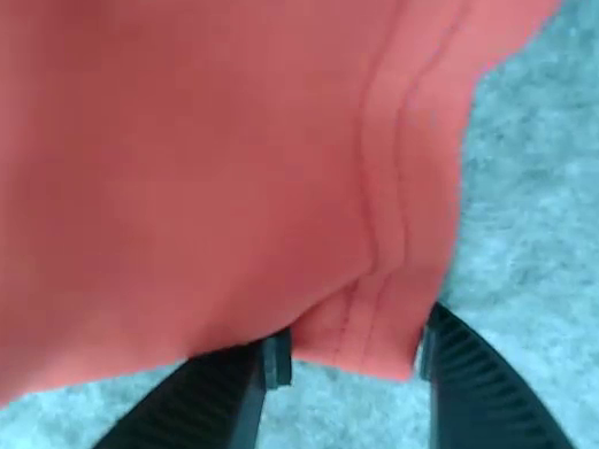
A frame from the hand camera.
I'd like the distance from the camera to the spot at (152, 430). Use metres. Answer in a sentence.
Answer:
From the lens, the spot at (152, 430) is about 0.09 metres away.
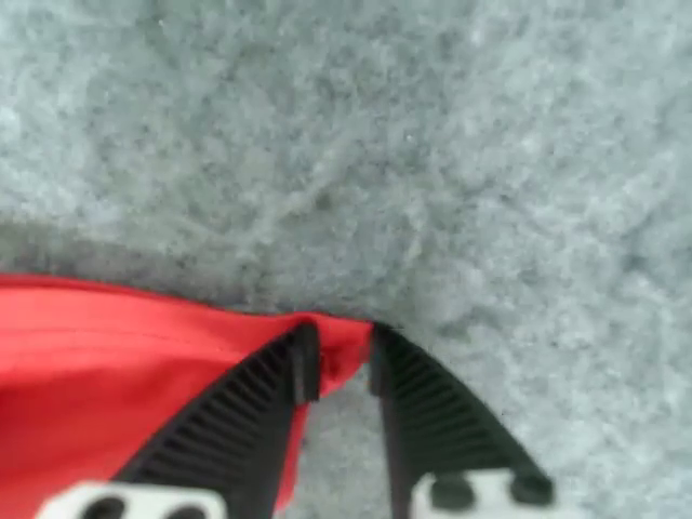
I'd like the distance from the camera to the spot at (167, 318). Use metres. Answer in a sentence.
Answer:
From the lens, the spot at (167, 318) is about 0.13 metres away.
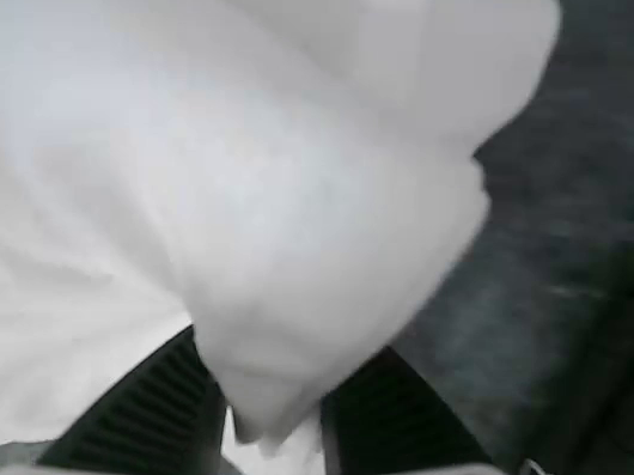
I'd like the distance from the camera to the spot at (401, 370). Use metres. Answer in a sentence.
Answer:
From the lens, the spot at (401, 370) is about 0.12 metres away.
